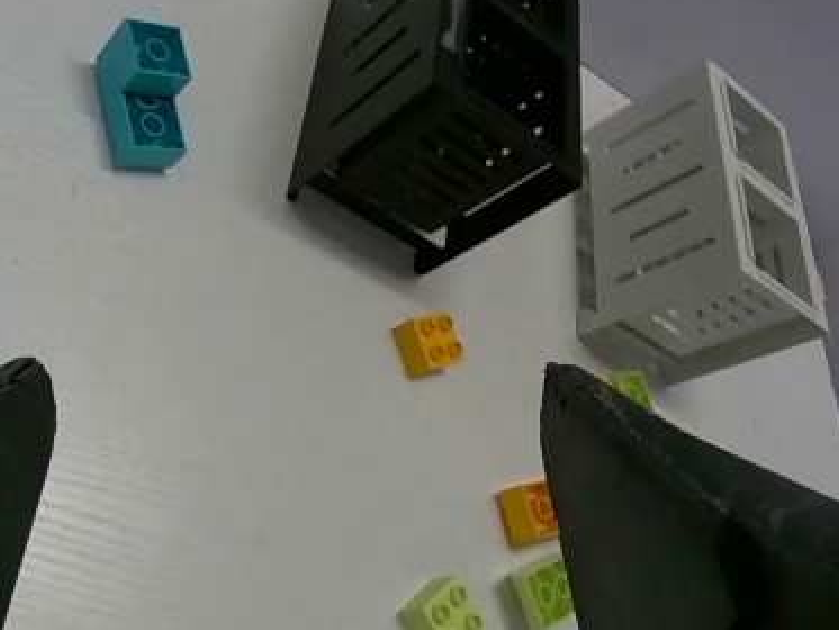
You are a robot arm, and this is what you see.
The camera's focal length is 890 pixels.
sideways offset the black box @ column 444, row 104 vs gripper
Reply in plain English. Estimate: 0.063 m to the right.
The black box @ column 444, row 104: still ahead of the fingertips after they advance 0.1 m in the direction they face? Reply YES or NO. YES
